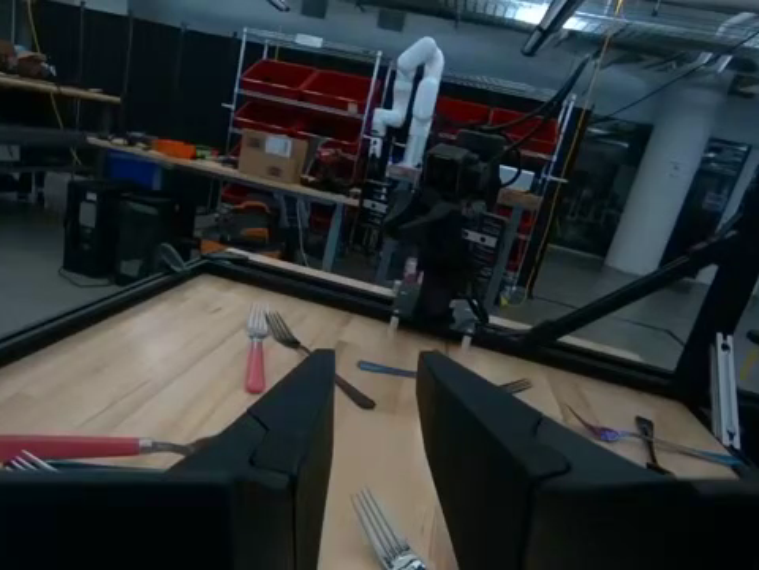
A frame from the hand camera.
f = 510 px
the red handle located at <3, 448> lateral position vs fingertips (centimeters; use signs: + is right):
-23
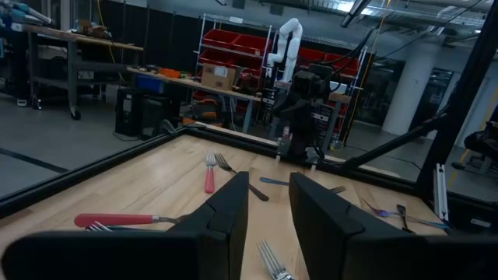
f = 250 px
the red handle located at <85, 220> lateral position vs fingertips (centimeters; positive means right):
-23
